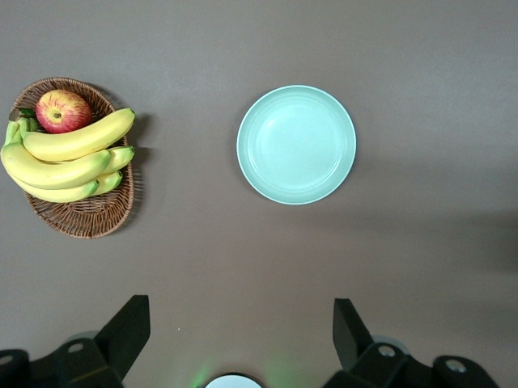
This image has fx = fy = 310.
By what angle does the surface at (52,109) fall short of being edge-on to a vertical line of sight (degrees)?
80

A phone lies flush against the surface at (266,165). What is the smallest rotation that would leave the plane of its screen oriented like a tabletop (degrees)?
8

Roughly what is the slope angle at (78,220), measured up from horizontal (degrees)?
33

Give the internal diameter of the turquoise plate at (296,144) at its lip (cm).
19.0

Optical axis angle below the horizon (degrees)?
76

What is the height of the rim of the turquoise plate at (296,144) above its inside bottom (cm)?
1.6

